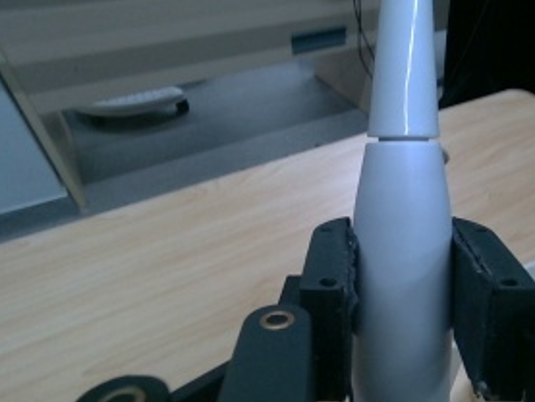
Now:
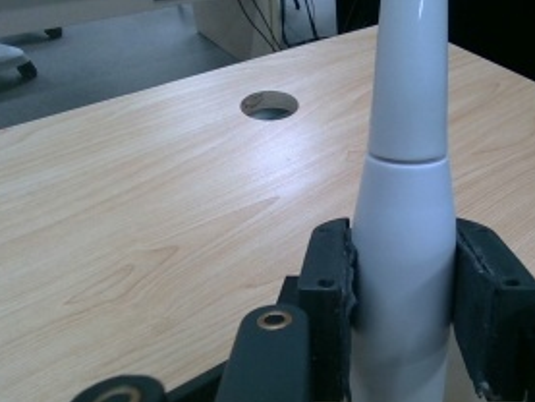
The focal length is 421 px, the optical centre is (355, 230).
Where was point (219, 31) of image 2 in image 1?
[334, 75]
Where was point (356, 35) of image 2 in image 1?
[484, 102]
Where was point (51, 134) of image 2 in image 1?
[288, 171]
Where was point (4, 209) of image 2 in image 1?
[275, 218]
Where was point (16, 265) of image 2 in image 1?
[291, 252]
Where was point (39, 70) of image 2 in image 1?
[191, 106]
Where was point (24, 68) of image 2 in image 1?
[180, 105]
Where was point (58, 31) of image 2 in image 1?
[205, 74]
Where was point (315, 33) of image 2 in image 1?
hidden
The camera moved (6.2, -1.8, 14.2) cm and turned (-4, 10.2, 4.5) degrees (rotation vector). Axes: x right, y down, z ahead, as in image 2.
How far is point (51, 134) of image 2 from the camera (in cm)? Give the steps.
In image 1: (288, 171)
Lens distortion: small
Corrected for the turn = (288, 171) rotated by (4, -10.2, -4.5) degrees = (201, 146)
Shift in x = 201 − 51 = 150 px
Pixels from centre = 201 − 355 = -154 px
Depth = (focal length × move right − pixels from centre × move ahead) ÷ shift = (421 × 6.2 − (-154) × 14.2) ÷ 150 = (2610.2 − (-2186.8)) ÷ 150 = 4797 ÷ 150 = 32.0 cm
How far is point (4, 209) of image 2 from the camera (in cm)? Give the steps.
In image 1: (275, 218)
Lens distortion: small
Corrected for the turn = (275, 218) rotated by (4, -10.2, -4.5) degrees = (191, 197)
Shift in x = 191 − 4 = 187 px
Pixels from centre = 191 − 355 = -164 px
Depth = (focal length × move right − pixels from centre × move ahead) ÷ shift = (421 × 6.2 − (-164) × 14.2) ÷ 187 = (2610.2 − (-2328.8)) ÷ 187 = 4939 ÷ 187 = 26.4 cm
